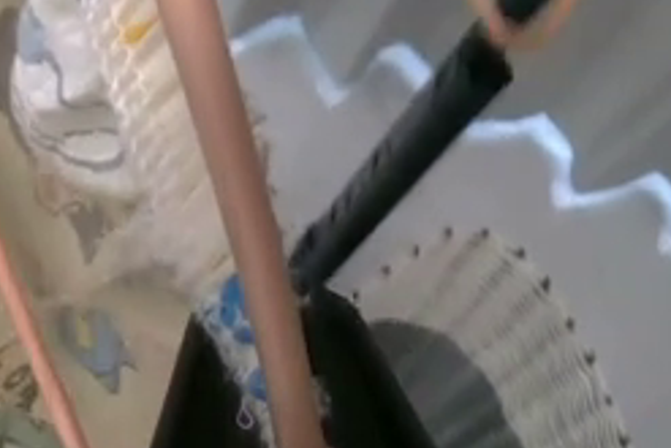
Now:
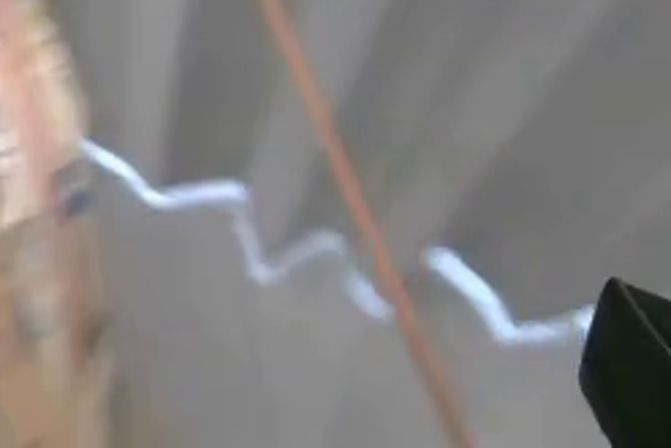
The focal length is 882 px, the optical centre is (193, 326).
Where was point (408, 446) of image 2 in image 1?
hidden
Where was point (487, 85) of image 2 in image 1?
out of view
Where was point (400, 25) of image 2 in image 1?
out of view
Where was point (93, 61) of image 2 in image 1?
out of view
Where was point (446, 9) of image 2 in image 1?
out of view
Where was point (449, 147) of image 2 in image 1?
out of view
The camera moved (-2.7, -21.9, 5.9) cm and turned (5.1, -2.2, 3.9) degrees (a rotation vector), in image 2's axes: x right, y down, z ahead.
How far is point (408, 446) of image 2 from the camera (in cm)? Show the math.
Match in image 1: hidden, so can't triangulate
Estimated depth ~ 118.8 cm
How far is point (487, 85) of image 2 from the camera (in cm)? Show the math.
Match in image 1: out of view, so can't triangulate
Estimated depth ~ 91.7 cm
